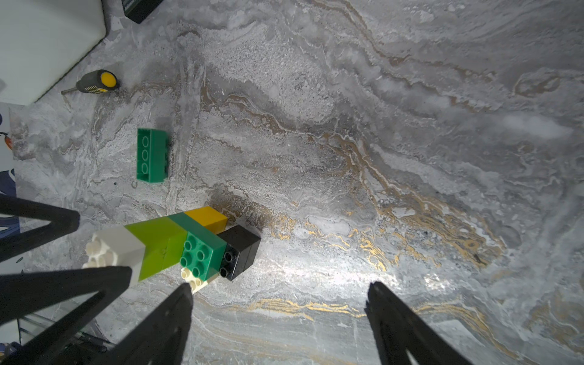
<question>Tell me how much farther the gripper must advance to line up with the screwdriver at (94, 82). Give it in millimetres. Just the number.</question>
<answer>259</answer>
<question>left/right distance from the fingertips to the screwdriver at (94, 82)
Give it in millimetres. Just the number. Count right as positive.</question>
<answer>-278</answer>
<question>From the hand camera, give the screwdriver at (94, 82)'s vertical offset from the gripper centerline. Give it in millimetres. Just the number. Positive means up.</question>
<answer>+72</answer>
